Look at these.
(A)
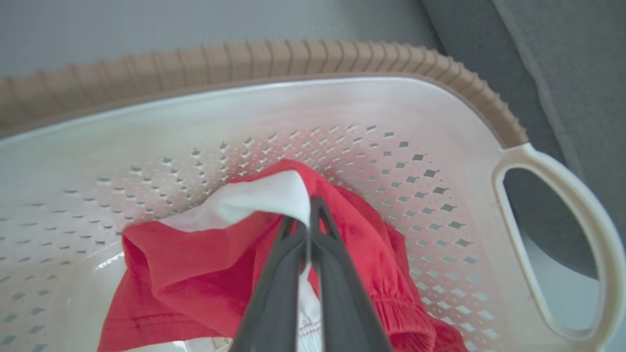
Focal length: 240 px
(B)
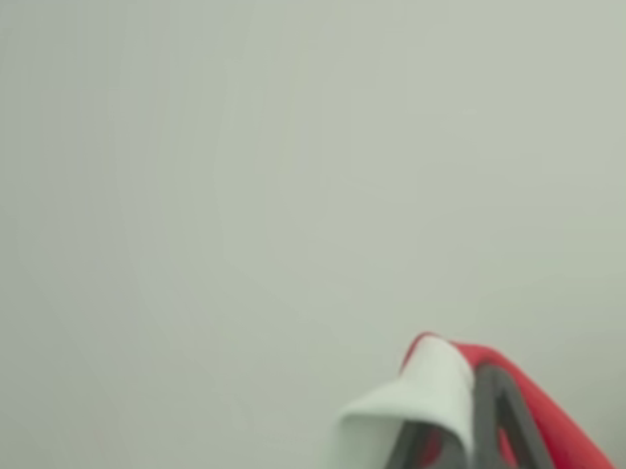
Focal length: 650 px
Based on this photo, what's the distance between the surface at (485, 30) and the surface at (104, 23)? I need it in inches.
14.5 inches
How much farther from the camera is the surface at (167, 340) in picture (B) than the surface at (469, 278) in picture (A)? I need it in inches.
20.8 inches
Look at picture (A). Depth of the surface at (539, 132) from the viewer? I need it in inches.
8.6 inches
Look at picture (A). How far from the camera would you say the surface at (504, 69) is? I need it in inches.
8.9 inches
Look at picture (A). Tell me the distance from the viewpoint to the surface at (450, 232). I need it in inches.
6.2 inches
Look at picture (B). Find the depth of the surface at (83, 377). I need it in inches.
26.5 inches
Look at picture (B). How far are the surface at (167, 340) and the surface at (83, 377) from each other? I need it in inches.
3.2 inches
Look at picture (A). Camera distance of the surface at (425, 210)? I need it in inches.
6.6 inches
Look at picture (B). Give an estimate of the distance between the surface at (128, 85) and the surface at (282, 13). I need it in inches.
6.2 inches
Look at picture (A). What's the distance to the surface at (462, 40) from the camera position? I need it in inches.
9.8 inches
